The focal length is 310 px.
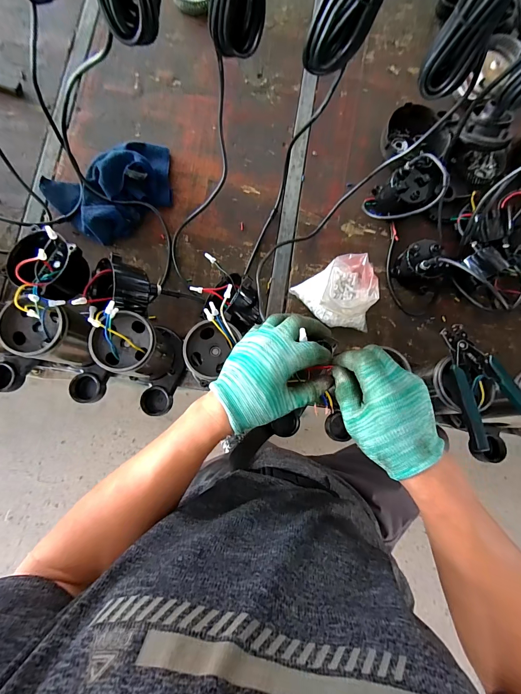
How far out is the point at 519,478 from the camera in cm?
140.1

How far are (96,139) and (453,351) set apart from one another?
2.710ft

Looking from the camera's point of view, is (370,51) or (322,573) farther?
(370,51)

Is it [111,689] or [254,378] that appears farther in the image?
[254,378]

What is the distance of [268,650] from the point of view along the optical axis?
0.646ft

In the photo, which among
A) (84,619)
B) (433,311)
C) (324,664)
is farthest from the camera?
(433,311)

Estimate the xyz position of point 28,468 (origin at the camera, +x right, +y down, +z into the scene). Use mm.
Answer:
(-948, 497, 1269)

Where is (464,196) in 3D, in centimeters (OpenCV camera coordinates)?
(45.3, -33.4, 68.9)

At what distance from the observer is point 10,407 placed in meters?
1.293

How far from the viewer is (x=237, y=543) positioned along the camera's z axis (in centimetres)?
28.2

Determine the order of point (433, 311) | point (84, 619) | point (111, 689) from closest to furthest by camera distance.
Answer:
1. point (111, 689)
2. point (84, 619)
3. point (433, 311)

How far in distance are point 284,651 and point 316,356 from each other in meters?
0.235

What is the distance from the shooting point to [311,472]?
449 mm

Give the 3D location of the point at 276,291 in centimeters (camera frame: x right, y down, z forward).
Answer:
(3.4, -11.9, 66.4)

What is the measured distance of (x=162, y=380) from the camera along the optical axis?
591mm

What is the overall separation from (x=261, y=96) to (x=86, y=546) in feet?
2.956

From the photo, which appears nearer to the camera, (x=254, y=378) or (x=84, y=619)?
(x=84, y=619)

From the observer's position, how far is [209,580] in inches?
9.29

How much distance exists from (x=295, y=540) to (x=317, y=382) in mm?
154

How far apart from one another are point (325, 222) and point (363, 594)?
24.91 inches

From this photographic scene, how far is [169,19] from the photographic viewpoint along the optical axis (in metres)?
0.736

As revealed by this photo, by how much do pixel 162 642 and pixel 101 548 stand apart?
0.153 m

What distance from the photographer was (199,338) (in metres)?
0.474
